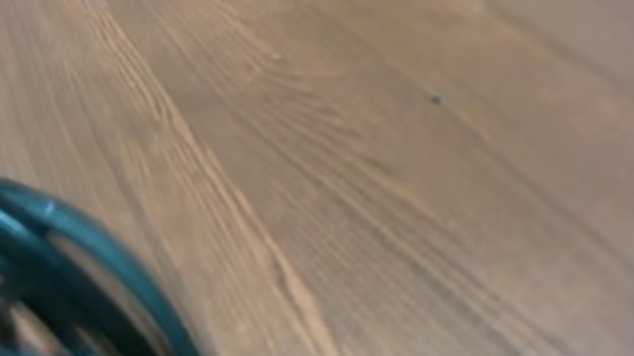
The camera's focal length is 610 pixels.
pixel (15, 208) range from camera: 79 millimeters
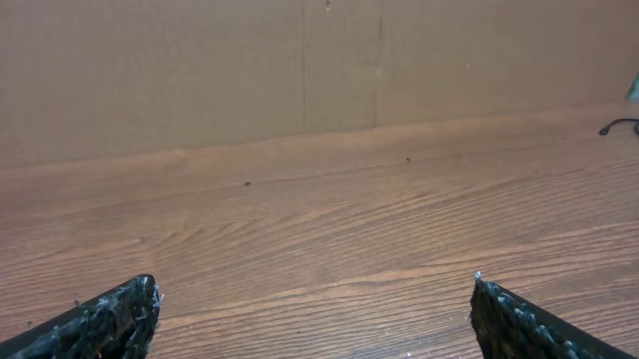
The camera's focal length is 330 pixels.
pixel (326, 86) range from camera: 607 millimeters
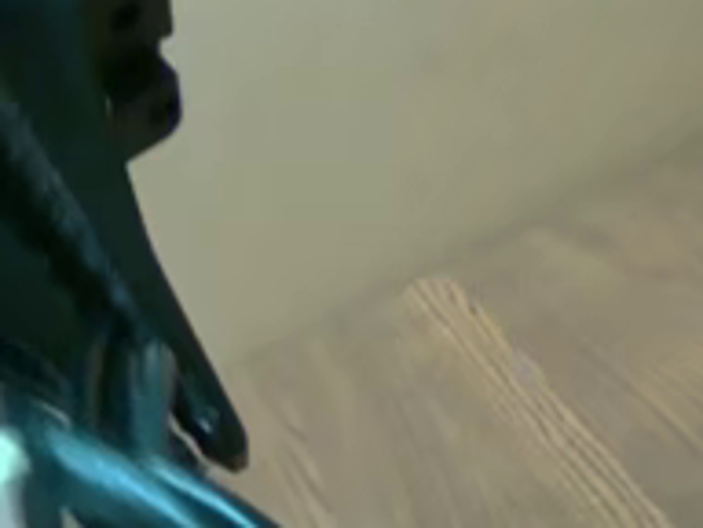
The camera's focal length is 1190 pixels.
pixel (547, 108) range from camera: 1030 millimeters
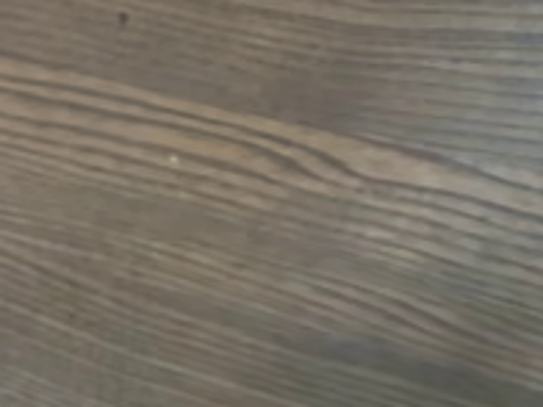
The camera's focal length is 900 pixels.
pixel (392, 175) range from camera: 325 millimeters
